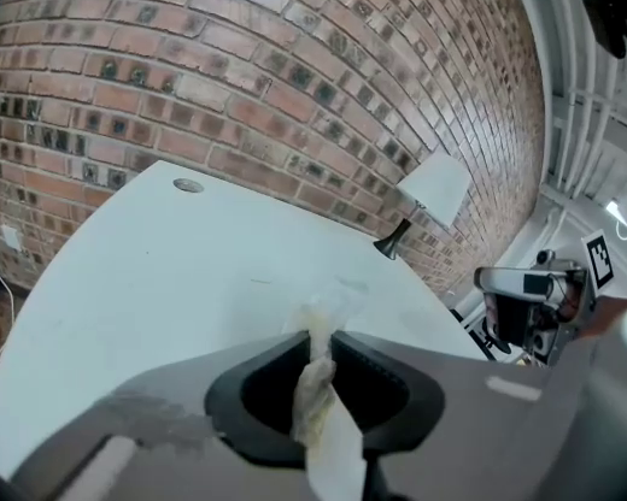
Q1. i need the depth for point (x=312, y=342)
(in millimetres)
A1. 106

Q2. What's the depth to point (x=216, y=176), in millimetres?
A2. 385

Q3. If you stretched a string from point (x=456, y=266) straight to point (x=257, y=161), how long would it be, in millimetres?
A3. 1727

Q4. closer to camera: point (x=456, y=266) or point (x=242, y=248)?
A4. point (x=242, y=248)

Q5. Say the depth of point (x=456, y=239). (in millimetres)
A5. 1026

